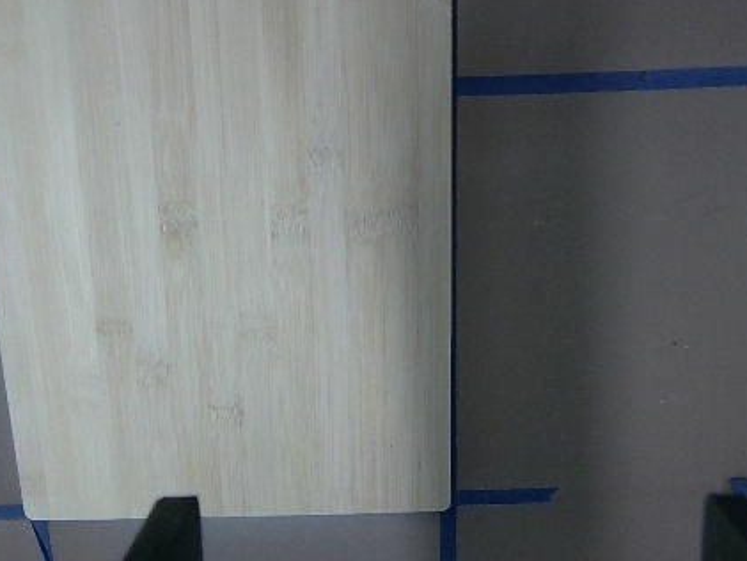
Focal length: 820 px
If the end effector should aim straight at the board at (210, 185), what in-plane move is needed?
Answer: 101 millimetres left / 47 millimetres up
How far ahead along the tool axis is the board at (210, 185) from the TCP?
Answer: roughly 264 millimetres
